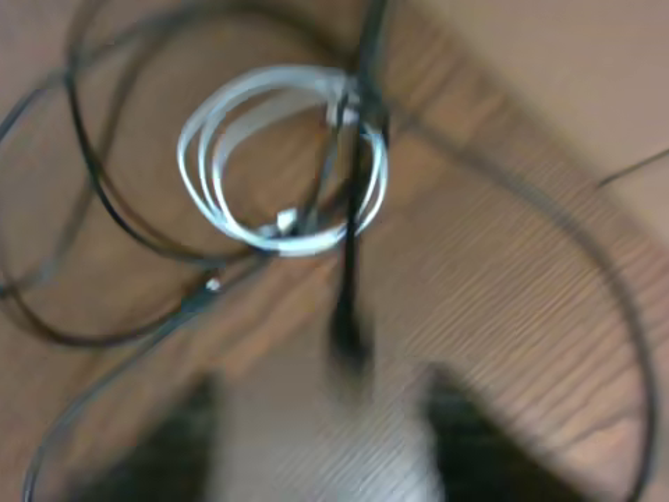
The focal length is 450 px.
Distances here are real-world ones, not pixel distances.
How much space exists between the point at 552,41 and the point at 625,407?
0.222 m

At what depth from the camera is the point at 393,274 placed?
28.8 centimetres

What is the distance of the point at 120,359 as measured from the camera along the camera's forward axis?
284 millimetres

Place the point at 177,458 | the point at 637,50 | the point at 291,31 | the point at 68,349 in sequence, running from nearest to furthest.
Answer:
the point at 177,458
the point at 637,50
the point at 68,349
the point at 291,31

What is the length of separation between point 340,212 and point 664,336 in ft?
0.693

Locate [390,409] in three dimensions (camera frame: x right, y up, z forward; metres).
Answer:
(0.034, -0.097, 0.280)

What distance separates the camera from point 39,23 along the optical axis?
0.308 metres

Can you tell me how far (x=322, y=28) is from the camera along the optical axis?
12.00 inches

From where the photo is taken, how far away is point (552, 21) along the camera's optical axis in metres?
0.265

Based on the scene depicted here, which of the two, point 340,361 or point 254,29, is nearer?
point 340,361

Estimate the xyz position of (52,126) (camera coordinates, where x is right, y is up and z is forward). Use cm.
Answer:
(-19.5, 8.6, 30.0)

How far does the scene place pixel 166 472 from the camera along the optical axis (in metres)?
0.068

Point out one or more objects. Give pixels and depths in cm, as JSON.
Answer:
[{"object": "white coil", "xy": [286, 176], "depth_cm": 29.5}, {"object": "plug", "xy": [347, 335], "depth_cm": 28.5}]

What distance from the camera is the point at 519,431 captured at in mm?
279

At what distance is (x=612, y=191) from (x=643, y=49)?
0.086m

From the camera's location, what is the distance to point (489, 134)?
297 mm

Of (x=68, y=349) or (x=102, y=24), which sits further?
(x=102, y=24)

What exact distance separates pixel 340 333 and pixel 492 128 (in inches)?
6.47
